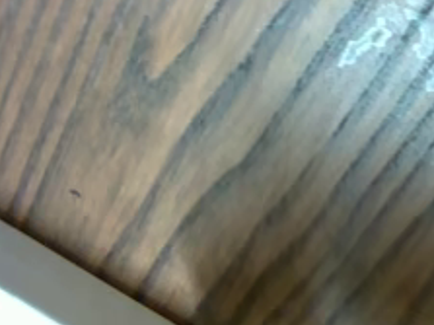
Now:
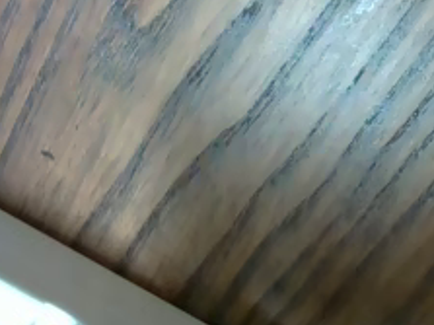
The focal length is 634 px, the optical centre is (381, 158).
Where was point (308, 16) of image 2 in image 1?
[296, 70]
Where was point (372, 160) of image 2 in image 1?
[358, 200]
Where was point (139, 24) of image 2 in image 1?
[149, 78]
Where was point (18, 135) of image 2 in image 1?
[50, 176]
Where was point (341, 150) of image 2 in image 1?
[329, 192]
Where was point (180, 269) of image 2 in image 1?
[189, 297]
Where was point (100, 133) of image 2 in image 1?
[119, 174]
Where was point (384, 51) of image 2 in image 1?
[364, 101]
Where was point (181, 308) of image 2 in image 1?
out of view
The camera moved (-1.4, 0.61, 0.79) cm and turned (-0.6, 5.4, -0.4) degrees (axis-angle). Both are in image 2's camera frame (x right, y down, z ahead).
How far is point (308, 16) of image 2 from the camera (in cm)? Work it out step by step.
In image 1: (296, 70)
Lens distortion: small
With the camera's turn undone = (296, 70) rotated by (0.6, -5.4, 0.4) degrees = (235, 61)
Shift in x = 235 - 308 = -73 px
Pixels from centre = 235 - 381 = -146 px
Depth = (focal length * move right - pixels from centre * move ahead) / shift = (634 * (-1.4) - (-146) * 0.79) / (-73) = (-887.6 - (-115.34)) / (-73) = -772.26 / (-73) = 10.6 cm
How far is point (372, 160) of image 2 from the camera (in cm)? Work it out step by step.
In image 1: (358, 200)
Lens distortion: small
With the camera's turn undone = (358, 200) rotated by (0.6, -5.4, 0.4) degrees = (298, 193)
Shift in x = 298 - 372 = -74 px
Pixels from centre = 298 - 381 = -83 px
Depth = (focal length * move right - pixels from centre * move ahead) / shift = (634 * (-1.4) - (-83) * 0.79) / (-74) = (-887.6 - (-65.57)) / (-74) = -822.03 / (-74) = 11.1 cm
